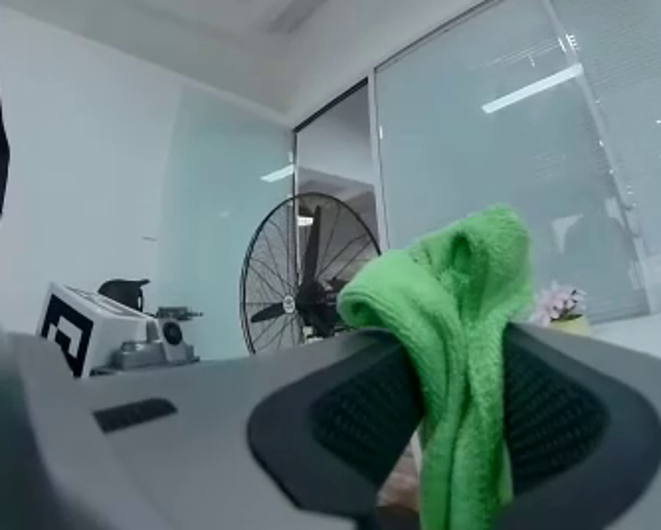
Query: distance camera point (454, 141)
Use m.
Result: About 1.121 m from the camera.
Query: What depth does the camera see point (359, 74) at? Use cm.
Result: Estimated at 162.2 cm.
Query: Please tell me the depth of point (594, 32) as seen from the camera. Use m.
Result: 0.555 m or so.
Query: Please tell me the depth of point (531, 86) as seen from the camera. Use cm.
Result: 80.4 cm.
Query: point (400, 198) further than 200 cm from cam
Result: No
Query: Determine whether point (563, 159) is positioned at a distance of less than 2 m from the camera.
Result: Yes
